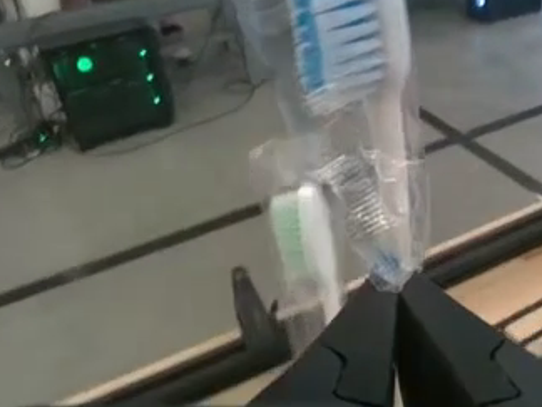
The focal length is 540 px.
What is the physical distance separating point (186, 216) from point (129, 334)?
1.938 ft

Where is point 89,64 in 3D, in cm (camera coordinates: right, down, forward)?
(-82.6, -64.4, 263.5)

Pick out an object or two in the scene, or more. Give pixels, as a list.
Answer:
- clear-wrapped toothbrush (330,42)

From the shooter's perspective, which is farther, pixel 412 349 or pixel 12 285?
pixel 12 285

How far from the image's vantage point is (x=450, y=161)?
2.153 metres

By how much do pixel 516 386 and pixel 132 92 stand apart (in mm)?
2838

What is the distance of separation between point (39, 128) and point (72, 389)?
173.6cm

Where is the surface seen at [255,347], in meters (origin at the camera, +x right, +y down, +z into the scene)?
(-0.009, 0.089, 0.342)

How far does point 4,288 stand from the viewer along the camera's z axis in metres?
1.967

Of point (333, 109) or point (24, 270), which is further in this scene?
point (24, 270)

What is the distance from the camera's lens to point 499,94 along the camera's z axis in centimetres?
259.8

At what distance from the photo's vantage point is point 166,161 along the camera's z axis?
100.33 inches

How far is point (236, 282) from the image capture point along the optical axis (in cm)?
37.7

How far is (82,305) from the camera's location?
1821 millimetres

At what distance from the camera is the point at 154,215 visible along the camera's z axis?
2.186 metres

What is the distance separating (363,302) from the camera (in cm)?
8.7

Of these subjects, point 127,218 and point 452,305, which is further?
point 127,218

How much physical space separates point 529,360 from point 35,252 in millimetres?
2239
